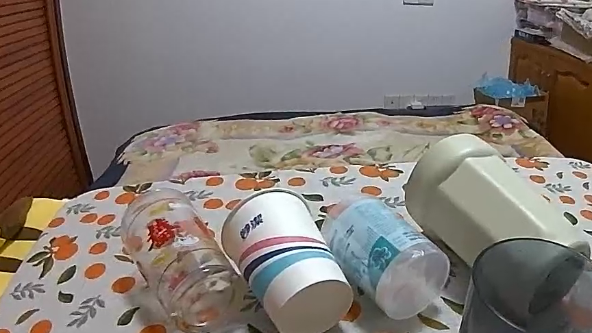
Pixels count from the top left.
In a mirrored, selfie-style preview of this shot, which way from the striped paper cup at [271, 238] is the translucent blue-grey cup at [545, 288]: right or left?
left

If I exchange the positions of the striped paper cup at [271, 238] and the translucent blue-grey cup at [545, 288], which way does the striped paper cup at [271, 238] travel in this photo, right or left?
right

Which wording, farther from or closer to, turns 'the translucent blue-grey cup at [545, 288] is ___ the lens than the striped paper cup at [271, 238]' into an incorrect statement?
farther from

